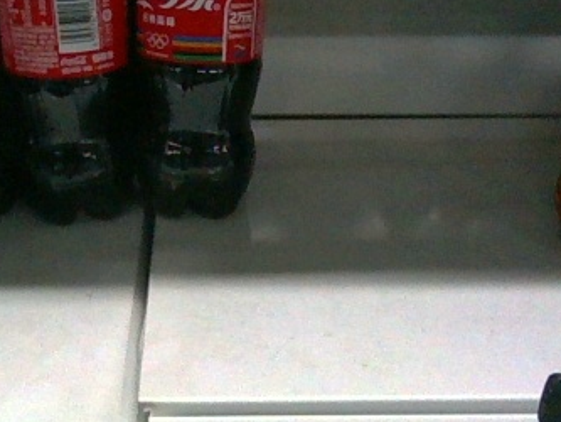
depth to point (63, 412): 29cm
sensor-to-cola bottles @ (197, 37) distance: 38cm
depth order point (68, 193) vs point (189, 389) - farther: Point (68, 193)
